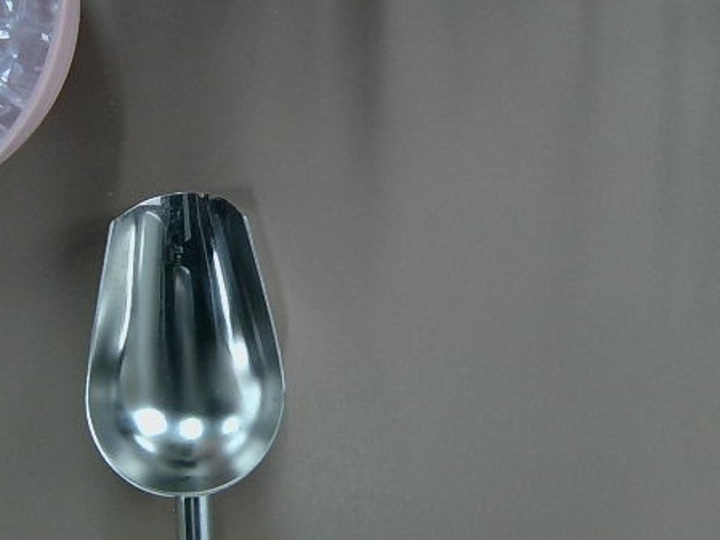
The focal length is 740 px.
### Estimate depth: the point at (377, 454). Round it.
41 centimetres.

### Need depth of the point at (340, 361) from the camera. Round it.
40 centimetres.

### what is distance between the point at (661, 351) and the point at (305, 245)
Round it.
20 centimetres.

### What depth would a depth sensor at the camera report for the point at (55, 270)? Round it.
39 centimetres.

